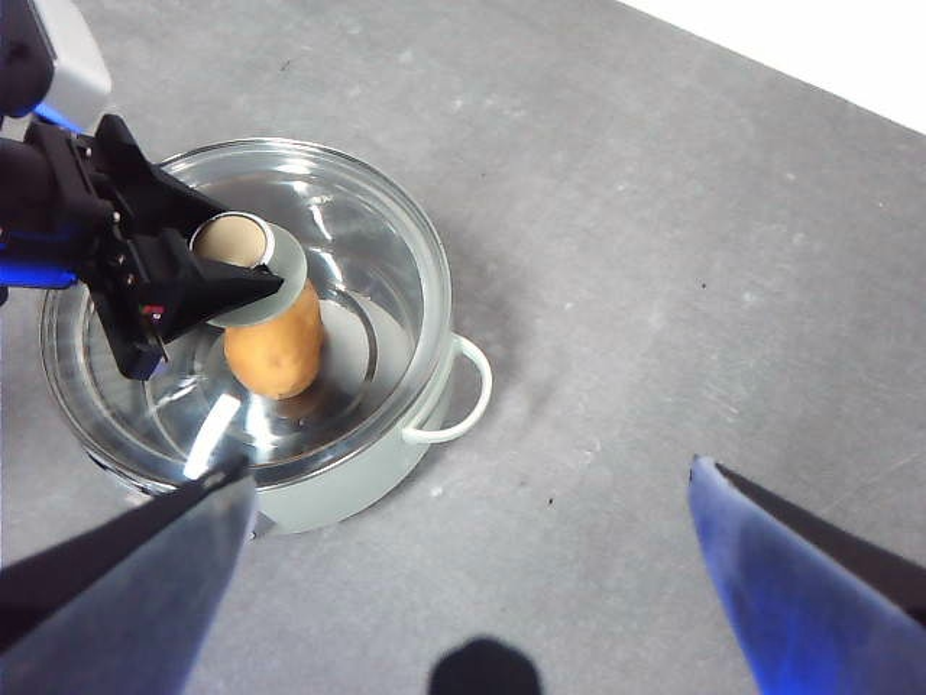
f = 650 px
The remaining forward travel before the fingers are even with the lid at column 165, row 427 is 281 millimeters.
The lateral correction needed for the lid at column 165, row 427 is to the left.
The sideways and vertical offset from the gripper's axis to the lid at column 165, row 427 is 209 millimeters to the left and 141 millimeters down.
